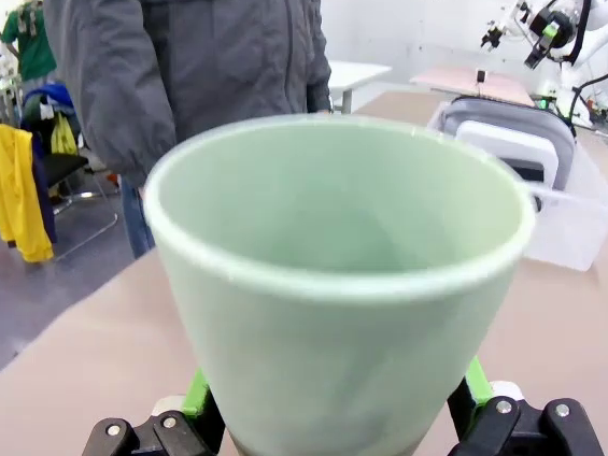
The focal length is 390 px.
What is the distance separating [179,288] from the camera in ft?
0.21

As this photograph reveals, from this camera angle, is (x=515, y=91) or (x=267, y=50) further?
(x=515, y=91)

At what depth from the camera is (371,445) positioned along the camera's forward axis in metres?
0.08

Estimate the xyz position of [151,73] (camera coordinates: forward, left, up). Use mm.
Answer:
(377, 165, 168)

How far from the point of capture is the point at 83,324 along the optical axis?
0.25 m

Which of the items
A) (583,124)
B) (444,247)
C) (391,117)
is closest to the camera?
(444,247)

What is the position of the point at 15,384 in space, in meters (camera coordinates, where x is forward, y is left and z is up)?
(0.199, 0.200, -0.104)

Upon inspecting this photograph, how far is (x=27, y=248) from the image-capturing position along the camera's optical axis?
1.51m

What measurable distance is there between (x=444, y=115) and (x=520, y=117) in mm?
104

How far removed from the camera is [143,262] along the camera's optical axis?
1.056ft

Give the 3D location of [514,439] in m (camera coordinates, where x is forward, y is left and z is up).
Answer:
(0.081, -0.056, -0.055)

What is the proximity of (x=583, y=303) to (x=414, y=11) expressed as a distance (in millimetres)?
3326

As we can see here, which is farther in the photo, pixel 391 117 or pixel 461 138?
pixel 391 117

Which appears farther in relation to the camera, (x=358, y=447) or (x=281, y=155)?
(x=281, y=155)

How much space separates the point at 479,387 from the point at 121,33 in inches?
16.87

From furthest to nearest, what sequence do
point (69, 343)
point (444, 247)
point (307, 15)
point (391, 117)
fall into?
1. point (391, 117)
2. point (307, 15)
3. point (69, 343)
4. point (444, 247)

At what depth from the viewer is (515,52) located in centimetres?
265.7

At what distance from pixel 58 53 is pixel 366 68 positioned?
1274mm

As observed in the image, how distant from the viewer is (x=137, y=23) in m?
0.35

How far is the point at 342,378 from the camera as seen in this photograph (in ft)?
0.19

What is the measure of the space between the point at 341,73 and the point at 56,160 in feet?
5.01

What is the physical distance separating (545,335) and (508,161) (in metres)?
0.24

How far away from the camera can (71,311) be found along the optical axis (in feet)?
0.87
